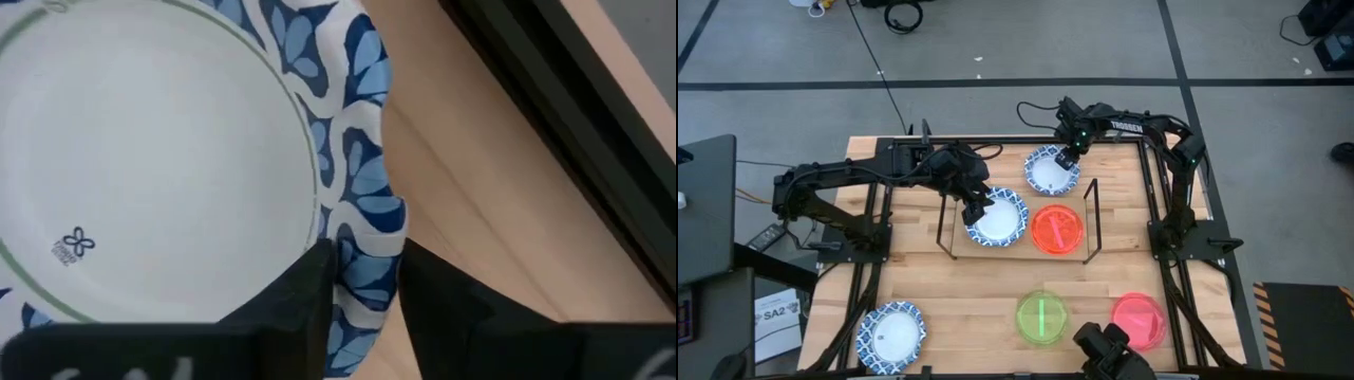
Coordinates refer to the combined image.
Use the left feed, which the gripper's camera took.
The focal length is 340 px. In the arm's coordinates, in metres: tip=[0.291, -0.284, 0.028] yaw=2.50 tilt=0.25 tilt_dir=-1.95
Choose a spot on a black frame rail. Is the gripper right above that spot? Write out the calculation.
Black frame rail: at (549, 117)
Spot straight below the gripper: (369, 250)
Offset right in the image ≈ 0.063 m
Offset up in the image ≈ 0.044 m
Image right, in the arm's axes = (cos(yaw), sin(yaw)) = (cos(2.50), sin(2.50)) = (-0.801, 0.598)
Image up, in the arm's axes = (-sin(yaw), cos(yaw)) = (-0.598, -0.801)
Move = offset right × image right + offset up × image up = 0.063 × (-0.801, 0.598) + 0.044 × (-0.598, -0.801) = (-0.077, 0.002) m
Target = tip + move = (0.291, -0.284) + (-0.077, 0.002) = (0.214, -0.282) m
Distance to move = √((-0.077)² + 0.002²) = 0.077 m
Lined up (within 0.02 m)? 0.077 ≥ 0.02, so no
